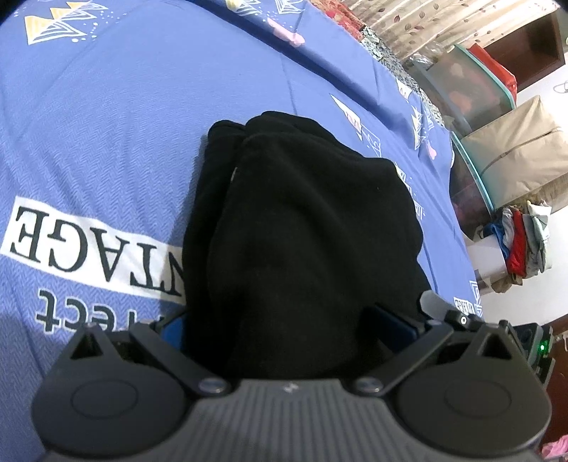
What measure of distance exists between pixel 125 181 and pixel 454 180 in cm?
98.3

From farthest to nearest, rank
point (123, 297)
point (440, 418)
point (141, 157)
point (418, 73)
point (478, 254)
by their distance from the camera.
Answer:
point (418, 73) > point (478, 254) > point (141, 157) > point (123, 297) > point (440, 418)

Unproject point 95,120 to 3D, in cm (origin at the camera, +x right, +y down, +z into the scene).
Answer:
(-13.2, -8.3, 12.7)

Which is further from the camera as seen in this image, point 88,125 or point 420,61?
point 420,61

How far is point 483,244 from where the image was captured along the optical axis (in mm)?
713

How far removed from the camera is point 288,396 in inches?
2.23

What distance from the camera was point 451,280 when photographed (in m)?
0.441

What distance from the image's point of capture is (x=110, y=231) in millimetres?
117

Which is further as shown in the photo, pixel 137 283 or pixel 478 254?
pixel 478 254

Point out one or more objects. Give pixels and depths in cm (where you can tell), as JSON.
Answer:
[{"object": "beige bag", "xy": [515, 142]}, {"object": "blue bedspread", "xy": [124, 124], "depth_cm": 14.3}, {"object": "green light", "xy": [541, 347]}]

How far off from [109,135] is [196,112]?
0.278 ft

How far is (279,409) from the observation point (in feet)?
0.170

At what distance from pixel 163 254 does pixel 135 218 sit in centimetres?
2.7

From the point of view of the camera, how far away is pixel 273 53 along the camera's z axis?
0.371m

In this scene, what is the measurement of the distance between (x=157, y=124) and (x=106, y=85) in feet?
0.199

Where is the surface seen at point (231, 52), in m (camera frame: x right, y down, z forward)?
(-0.080, -0.257, 0.281)

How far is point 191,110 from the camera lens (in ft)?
0.633

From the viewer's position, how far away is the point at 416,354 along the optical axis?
0.071 meters
